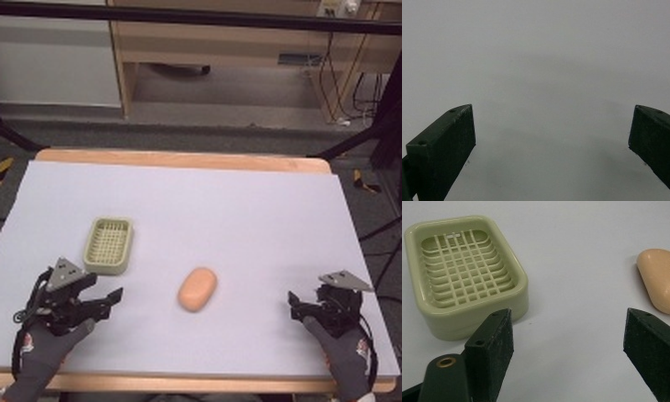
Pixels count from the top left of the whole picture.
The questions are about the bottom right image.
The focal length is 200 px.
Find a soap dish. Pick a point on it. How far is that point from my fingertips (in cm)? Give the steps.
Where the fingertips would meet: at (564, 324), depth ≈ 11.4 cm
Soap dish: at (464, 275), depth ≈ 18.2 cm
Forward = object depth - fingertip depth = 18.2 - 11.4 = 6.8 cm
Right of the fingertips ≈ -8.7 cm
Down from the fingertips ≈ -4.0 cm
Total distance = sqrt(forward^2 + right^2 + down^2) = sqrt(6.8^2 + (-8.7)^2 + (-4.0)^2) = 11.7 cm
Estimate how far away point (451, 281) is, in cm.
17.6
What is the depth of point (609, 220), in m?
0.30
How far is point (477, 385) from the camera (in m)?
0.07
